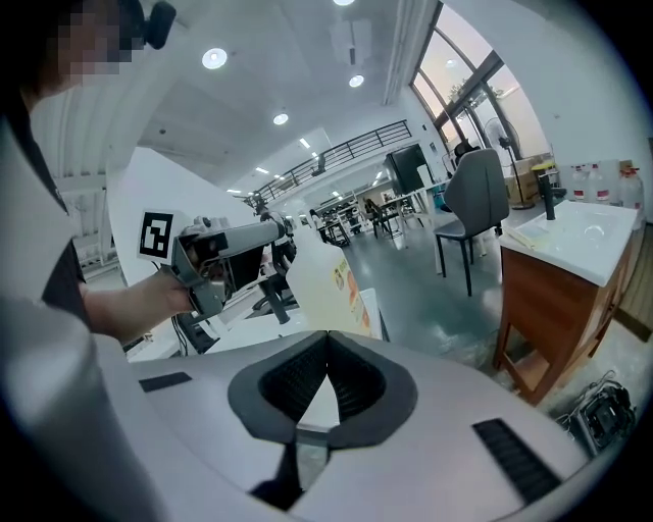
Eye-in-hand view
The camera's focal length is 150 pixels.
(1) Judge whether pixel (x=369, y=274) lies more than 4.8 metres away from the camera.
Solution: No.
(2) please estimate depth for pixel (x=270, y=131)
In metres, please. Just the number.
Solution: 5.00
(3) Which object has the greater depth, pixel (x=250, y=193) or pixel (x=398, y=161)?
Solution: pixel (x=250, y=193)
